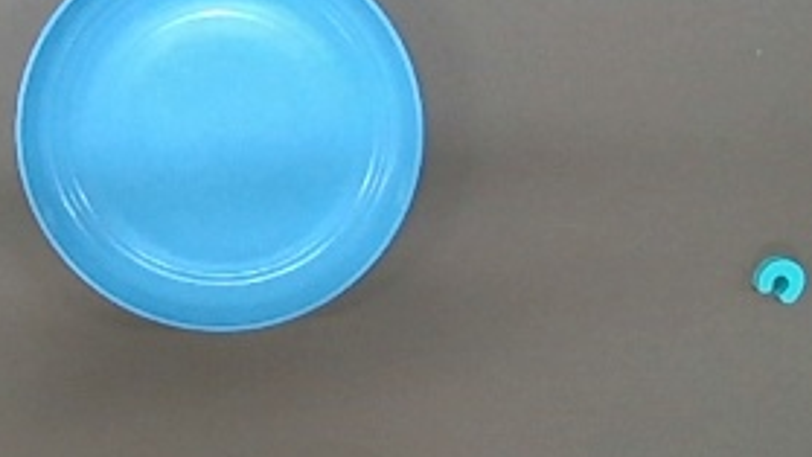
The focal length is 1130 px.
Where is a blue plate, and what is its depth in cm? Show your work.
Location: (222, 117)
Edges: (16, 132), (420, 132)
Size in pixels = 420 − 16 = 404 px
Real size ≈ 19.7 cm
Depth = focal length × real size / size in pixels = 1130 × 19.7 / 404 = 55.1 cm
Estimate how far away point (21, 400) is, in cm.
59.4
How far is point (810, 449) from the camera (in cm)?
61.1
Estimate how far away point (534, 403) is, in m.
0.60
